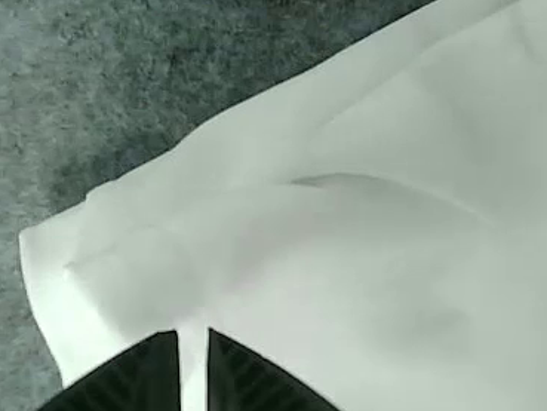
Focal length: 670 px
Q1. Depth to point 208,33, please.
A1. 16.8 centimeters

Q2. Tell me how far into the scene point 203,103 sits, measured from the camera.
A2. 17.1 centimeters

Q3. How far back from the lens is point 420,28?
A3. 16.4 centimeters

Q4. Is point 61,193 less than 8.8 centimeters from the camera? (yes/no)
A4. no

